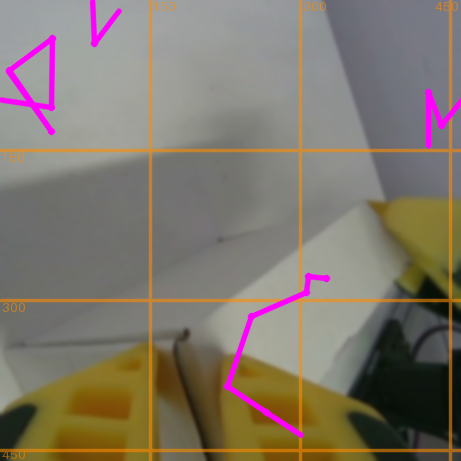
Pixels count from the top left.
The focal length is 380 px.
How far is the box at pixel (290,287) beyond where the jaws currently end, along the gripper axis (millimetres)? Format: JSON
{"value_mm": 40}
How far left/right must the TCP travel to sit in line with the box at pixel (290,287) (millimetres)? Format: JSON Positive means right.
{"right_mm": 32}
